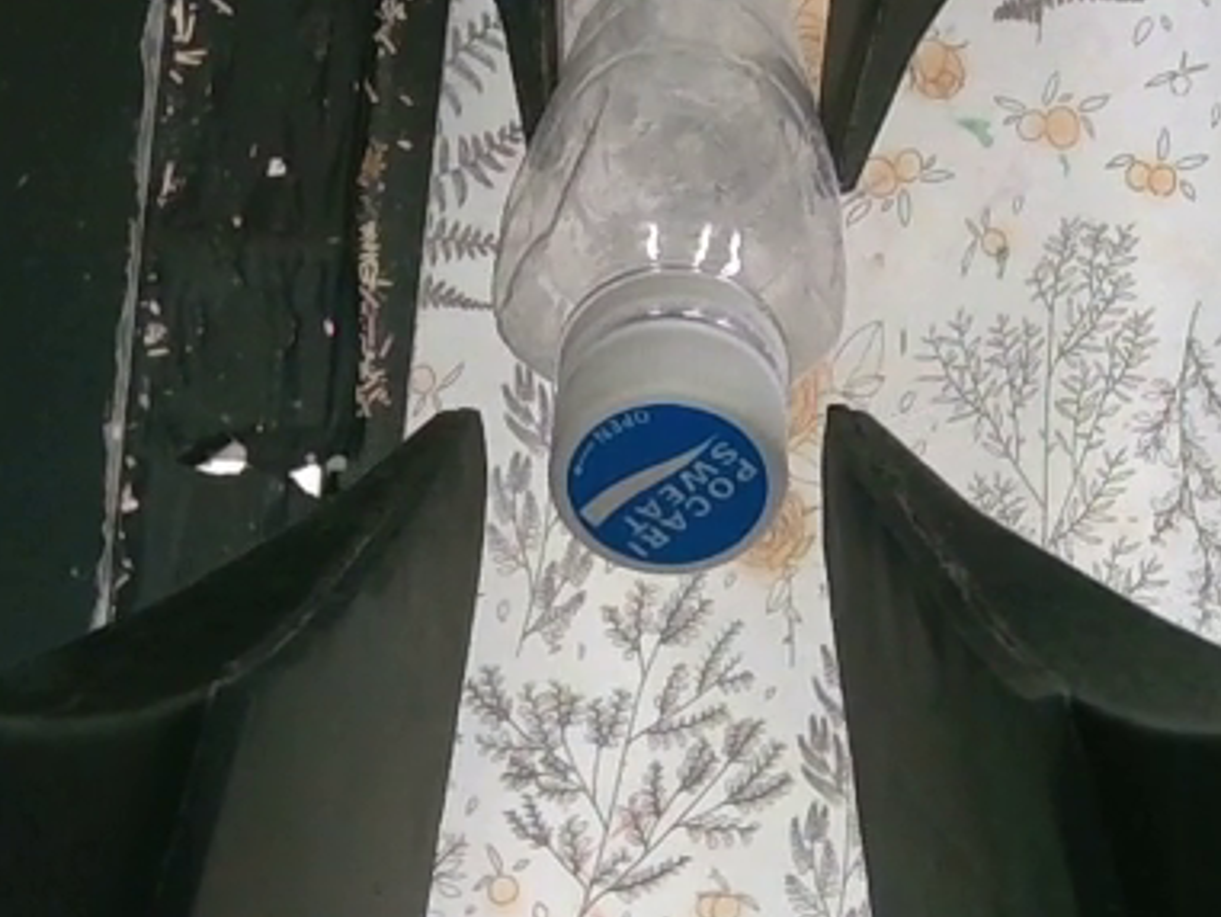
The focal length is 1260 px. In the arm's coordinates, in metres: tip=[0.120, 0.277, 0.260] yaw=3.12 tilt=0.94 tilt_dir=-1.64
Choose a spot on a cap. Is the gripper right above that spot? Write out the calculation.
Cap: at (668, 444)
Going straight down, the gripper lands at: (652, 435)
Gap right in the picture ≈ 0.001 m
Gap up in the picture ≈ -0.001 m
Picture right, in the arm's axes = (cos(yaw), sin(yaw)) = (cos(3.12), sin(3.12)) = (-1.000, 0.022)
Picture up, in the arm's axes = (-sin(yaw), cos(yaw)) = (-0.022, -1.000)
Move = gap right × picture right + gap up × picture up = 0.001 × (-1.000, 0.022) + (-0.001) × (-0.022, -1.000) = (-0.001, 0.001) m
Target = tip + move = (0.120, 0.277) + (-0.001, 0.001) = (0.119, 0.278) m
Distance to move = √((-0.001)² + 0.001²) = 0.001 m
Lined up (within 0.02 m)? 0.001 < 0.02, so yes
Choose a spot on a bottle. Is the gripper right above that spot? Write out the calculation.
Bottle: at (668, 277)
Going straight down, the gripper lands at: (652, 435)
Gap right in the picture ≈ 0.003 m
Gap up in the picture ≈ 0.020 m
Picture right, in the arm's axes = (cos(yaw), sin(yaw)) = (cos(3.12), sin(3.12)) = (-1.000, 0.022)
Picture up, in the arm's axes = (-sin(yaw), cos(yaw)) = (-0.022, -1.000)
Move = gap right × picture right + gap up × picture up = 0.003 × (-1.000, 0.022) + 0.020 × (-0.022, -1.000) = (-0.003, -0.020) m
Target = tip + move = (0.120, 0.277) + (-0.003, -0.020) = (0.117, 0.257) m
Distance to move = √((-0.003)² + (-0.020)²) = 0.02022 m
Lined up (within 0.02 m)? 0.02022 ≥ 0.02, so no
